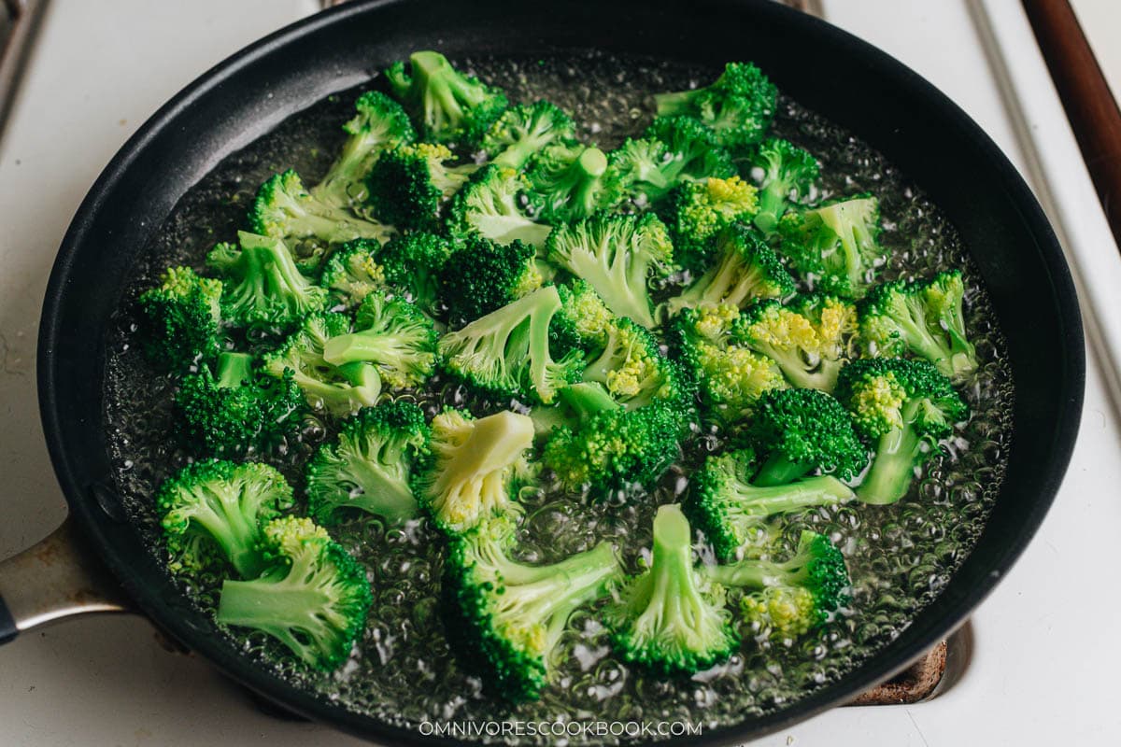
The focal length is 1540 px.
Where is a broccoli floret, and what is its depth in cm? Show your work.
Location: (517, 606)
Opposite edges: (471, 667), (601, 543)
Apparent size = √((601 - 471)² + (667 - 543)²) = 180 px
Real size ≈ 5.0 cm
Distance from the camera = focal length × real size / apparent size = 1540 × 5.0 / 180 = 42.8 cm
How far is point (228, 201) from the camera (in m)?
0.529
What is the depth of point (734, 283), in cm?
49.6
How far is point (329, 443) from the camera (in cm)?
46.5
